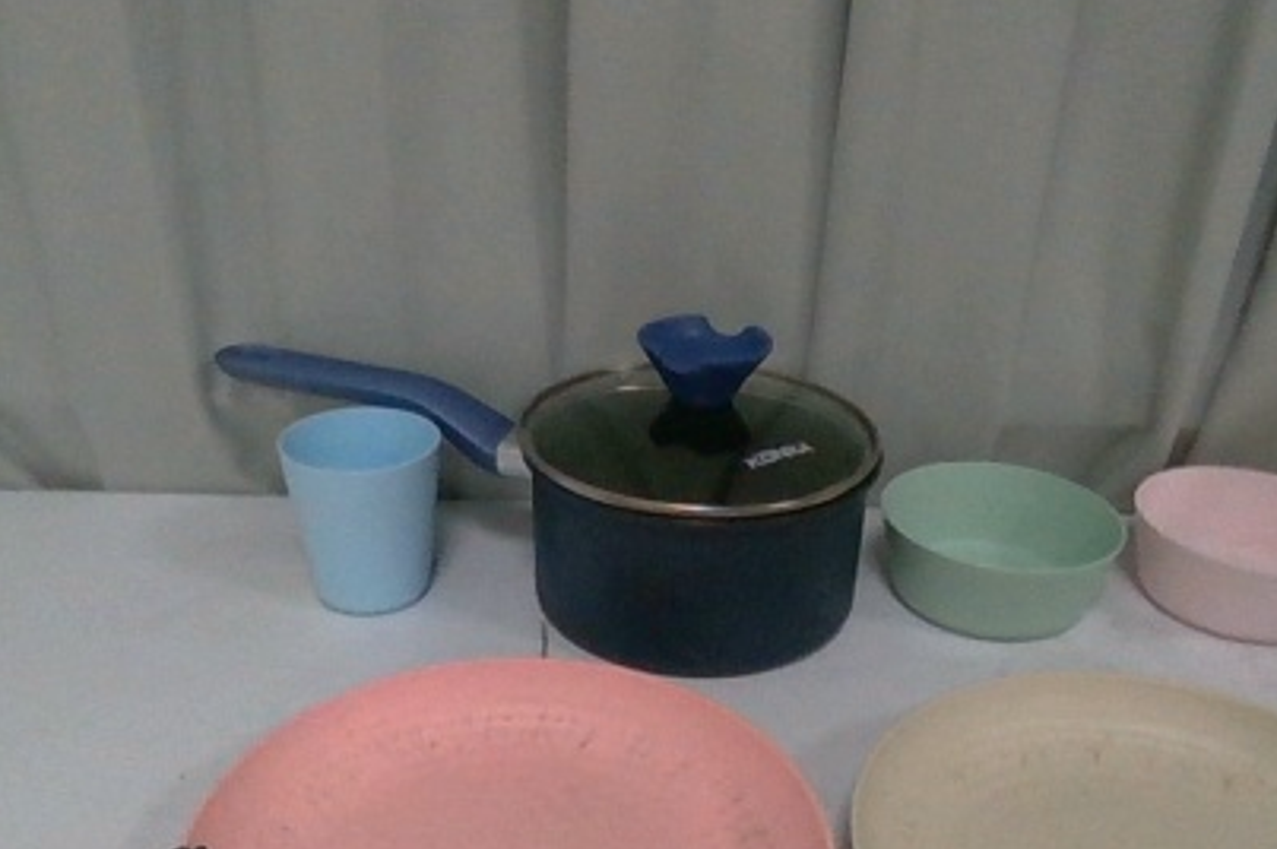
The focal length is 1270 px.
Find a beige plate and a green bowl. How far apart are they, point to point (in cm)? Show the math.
Beige plate: at (1066, 831), depth ≈ 48.6 cm
Green bowl: at (990, 521), depth ≈ 67.8 cm
Offset across the image ≈ 13.4 cm
Depth offset = 67.8 - 48.6 = 19.2 cm
Straight-line distance = √(offset across the image² + depth offset²) = √(13.4² + 19.2²) = 23.4 cm
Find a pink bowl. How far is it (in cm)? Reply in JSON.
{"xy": [1215, 521], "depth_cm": 67.7}
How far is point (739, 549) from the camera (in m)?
0.54
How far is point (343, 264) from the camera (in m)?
0.64
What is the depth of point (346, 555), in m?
0.60
